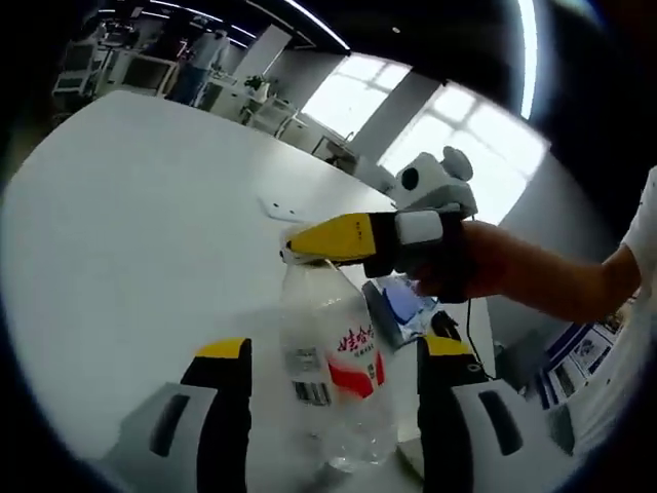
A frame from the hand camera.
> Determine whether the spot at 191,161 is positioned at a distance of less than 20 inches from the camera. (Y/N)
Y
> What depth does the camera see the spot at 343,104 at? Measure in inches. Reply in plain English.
Somewhere near 130.7 inches.
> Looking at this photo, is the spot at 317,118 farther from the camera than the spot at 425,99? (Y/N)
Y
